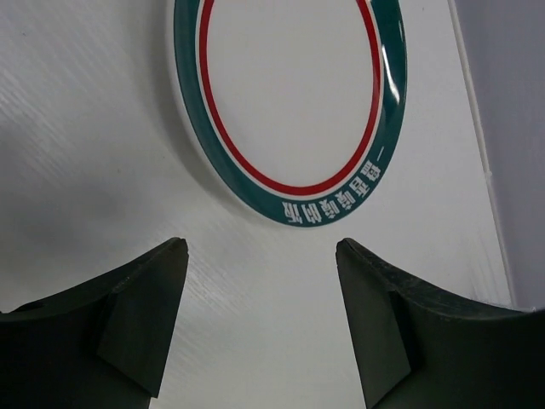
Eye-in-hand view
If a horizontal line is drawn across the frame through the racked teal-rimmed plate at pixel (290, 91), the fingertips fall below it.
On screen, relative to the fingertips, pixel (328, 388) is lower.
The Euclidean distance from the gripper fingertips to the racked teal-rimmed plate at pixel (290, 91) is 4 inches.
